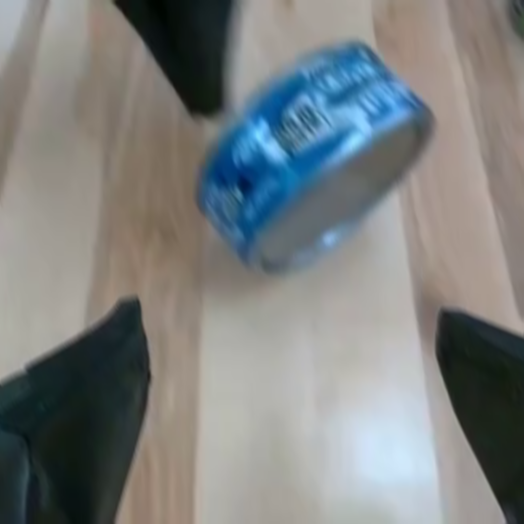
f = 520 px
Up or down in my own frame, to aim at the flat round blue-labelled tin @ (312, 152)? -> Up.
